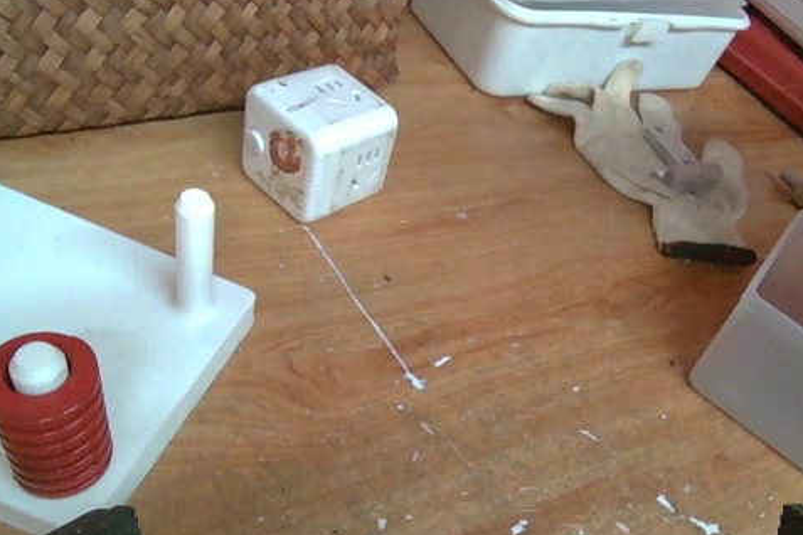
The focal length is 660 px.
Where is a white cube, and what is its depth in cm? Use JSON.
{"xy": [319, 132], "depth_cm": 30.9}
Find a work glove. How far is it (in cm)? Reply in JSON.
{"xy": [697, 197], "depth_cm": 45.9}
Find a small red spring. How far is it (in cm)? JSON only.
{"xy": [54, 434], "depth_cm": 18.4}
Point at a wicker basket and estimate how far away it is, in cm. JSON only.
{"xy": [42, 47], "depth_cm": 30.0}
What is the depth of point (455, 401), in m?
0.299
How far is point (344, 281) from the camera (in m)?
0.329
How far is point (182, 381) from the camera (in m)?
0.251
